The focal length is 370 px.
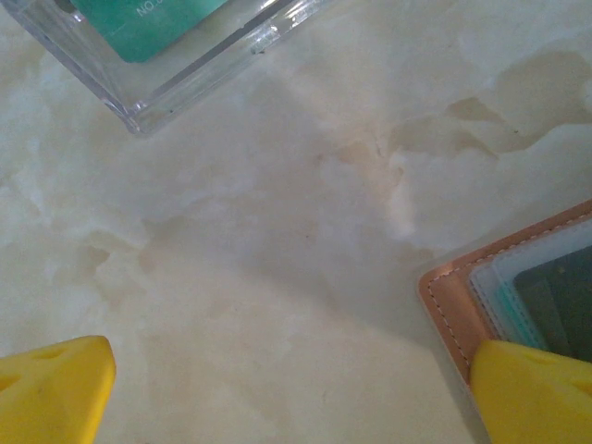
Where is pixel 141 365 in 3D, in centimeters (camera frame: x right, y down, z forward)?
(-4.8, 4.5, 11.7)

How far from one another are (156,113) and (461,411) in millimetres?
134

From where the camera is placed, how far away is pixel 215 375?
0.364 ft

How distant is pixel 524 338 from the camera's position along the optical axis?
3.71 inches

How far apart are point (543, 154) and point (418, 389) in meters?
0.074

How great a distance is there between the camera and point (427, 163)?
109 mm

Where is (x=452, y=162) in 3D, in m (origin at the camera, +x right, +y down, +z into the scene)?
(0.048, -0.019, 0.107)

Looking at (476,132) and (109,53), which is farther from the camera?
(109,53)

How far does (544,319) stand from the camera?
9.4 cm

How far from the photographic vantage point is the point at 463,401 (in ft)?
0.312

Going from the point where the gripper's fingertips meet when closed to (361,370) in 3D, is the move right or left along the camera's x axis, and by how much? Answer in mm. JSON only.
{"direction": "right", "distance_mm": 19}

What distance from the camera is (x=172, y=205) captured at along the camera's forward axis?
0.410 feet

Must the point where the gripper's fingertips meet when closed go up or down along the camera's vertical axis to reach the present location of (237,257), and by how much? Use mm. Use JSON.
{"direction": "up", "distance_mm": 24}

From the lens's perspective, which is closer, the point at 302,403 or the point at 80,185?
the point at 302,403

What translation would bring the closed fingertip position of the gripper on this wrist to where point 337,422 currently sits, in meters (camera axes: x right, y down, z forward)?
(0.012, 0.021, 0.007)

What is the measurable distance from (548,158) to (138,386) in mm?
141

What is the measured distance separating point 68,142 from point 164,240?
0.059 m

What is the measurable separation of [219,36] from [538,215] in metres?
0.118

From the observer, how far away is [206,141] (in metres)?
0.127

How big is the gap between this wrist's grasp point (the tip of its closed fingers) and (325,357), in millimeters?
15

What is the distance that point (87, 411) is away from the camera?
0.085m

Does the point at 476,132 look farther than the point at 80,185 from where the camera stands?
No

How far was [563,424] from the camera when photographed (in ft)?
0.214

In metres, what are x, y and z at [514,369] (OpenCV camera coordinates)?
(0.049, 0.032, 0.079)
